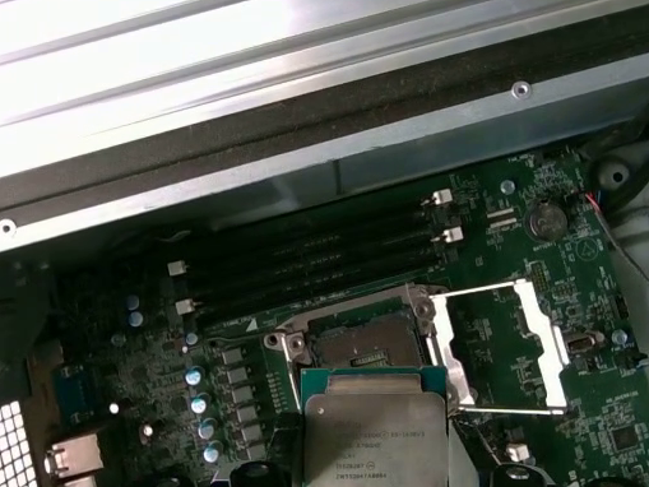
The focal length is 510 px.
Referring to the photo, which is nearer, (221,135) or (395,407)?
(221,135)

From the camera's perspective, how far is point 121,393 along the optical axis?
27.9cm

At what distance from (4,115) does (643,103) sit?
357 mm

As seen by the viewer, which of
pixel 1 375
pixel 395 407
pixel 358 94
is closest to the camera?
pixel 358 94

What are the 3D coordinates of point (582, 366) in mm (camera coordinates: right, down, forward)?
(139, 66, 268)

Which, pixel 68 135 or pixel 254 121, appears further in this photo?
pixel 68 135

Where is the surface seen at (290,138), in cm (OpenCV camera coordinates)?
(-0.9, -2.7, 12.9)

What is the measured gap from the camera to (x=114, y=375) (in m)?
0.279

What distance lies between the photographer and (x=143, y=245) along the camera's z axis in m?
0.266

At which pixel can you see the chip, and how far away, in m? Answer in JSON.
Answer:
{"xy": [375, 443], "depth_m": 0.151}

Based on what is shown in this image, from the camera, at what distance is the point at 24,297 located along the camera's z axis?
0.221 meters

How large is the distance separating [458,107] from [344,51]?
0.646 ft

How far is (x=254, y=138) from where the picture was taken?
0.128m

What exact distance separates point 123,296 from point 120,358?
0.112 ft

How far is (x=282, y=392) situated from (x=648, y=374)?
0.207m

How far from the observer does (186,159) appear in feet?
0.424

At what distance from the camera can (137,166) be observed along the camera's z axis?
0.423 ft

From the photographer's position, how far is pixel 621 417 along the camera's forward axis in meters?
0.266
